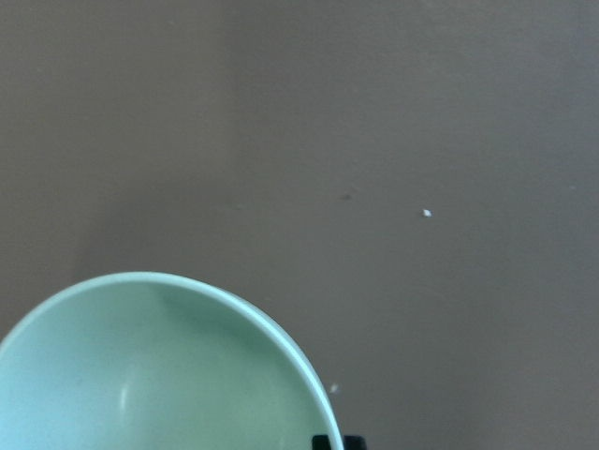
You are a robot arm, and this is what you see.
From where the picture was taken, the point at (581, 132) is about 18.8 centimeters away.
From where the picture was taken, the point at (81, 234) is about 22.9 centimeters away.
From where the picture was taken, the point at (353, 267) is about 20.5 centimeters away.
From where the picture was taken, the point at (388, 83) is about 20.1 centimeters away.
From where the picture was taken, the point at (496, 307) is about 19.4 centimeters away.
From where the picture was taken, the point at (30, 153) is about 23.4 centimeters away.
